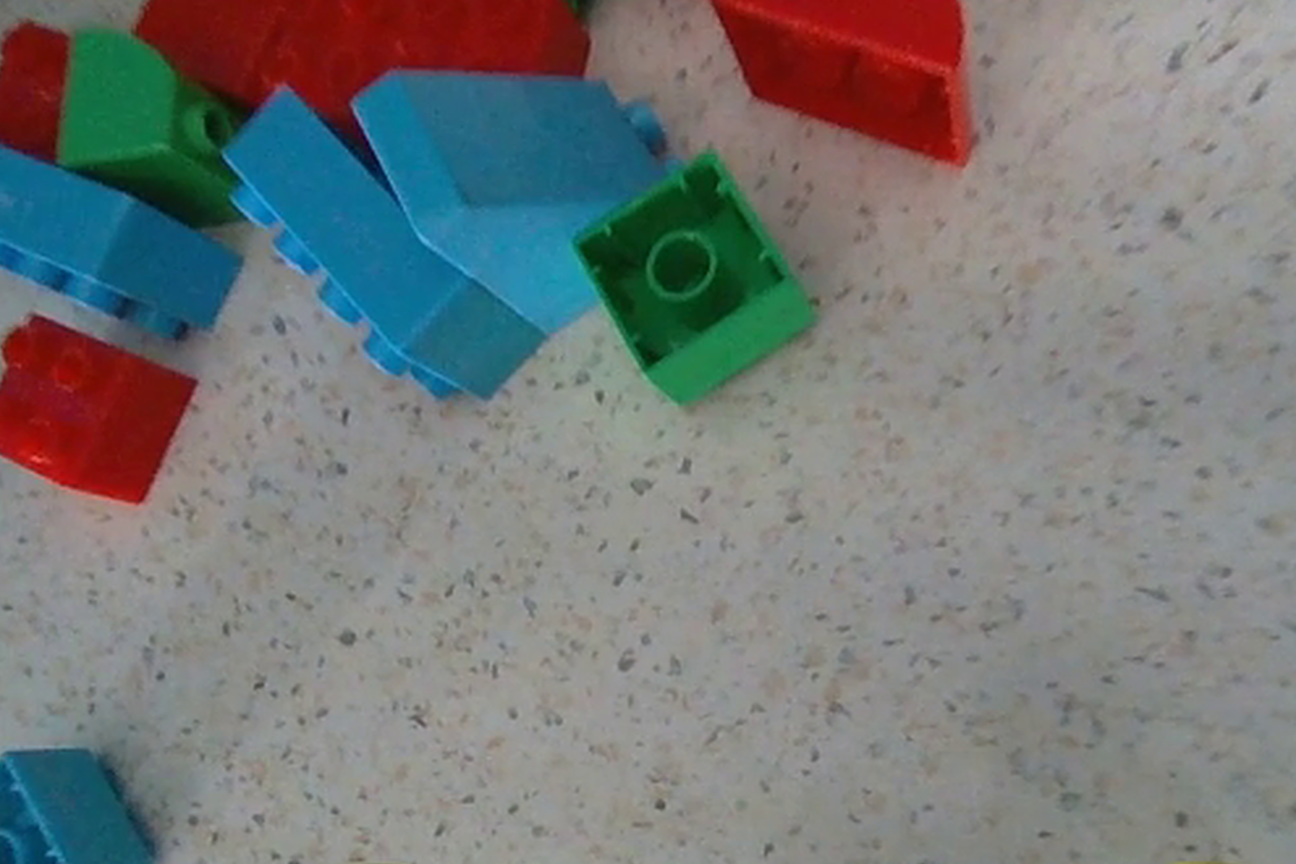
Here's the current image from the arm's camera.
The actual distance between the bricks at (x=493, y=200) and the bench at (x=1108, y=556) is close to 12.1 centimetres.
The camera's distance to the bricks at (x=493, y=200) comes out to 17.1 centimetres.
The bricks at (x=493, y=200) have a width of 4.4 centimetres.
